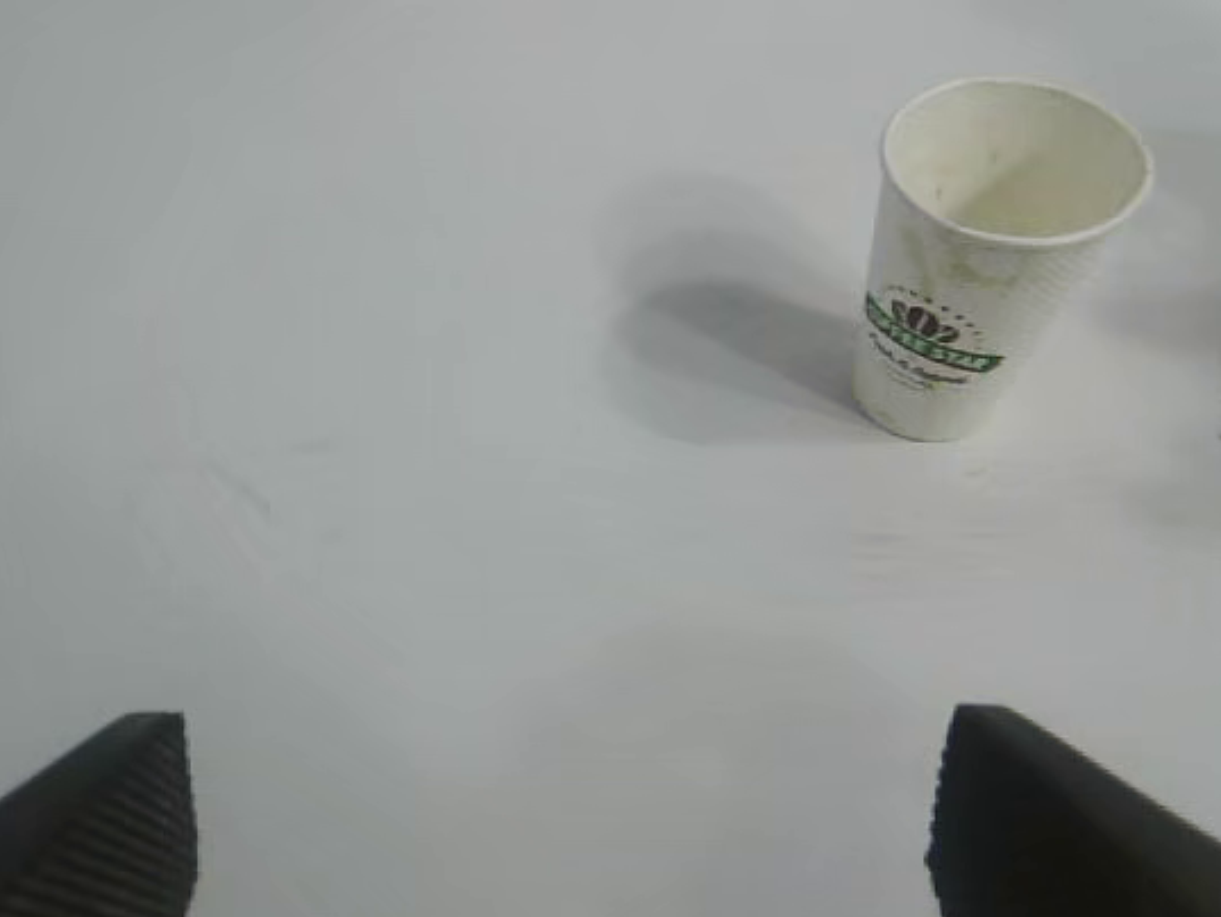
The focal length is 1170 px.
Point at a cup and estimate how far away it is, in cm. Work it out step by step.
Pixel: (981, 259)
Opposite edges: (856, 390), (1065, 90)
Size in pixels = √((1065 − 856)² + (390 − 90)²) = 366 px
Actual size ≈ 12.7 cm
Depth = focal length × actual size ÷ size in pixels = 1170 × 12.7 ÷ 366 = 40.6 cm
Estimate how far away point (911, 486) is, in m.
0.45
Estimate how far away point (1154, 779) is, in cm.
37.4
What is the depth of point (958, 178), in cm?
42.6
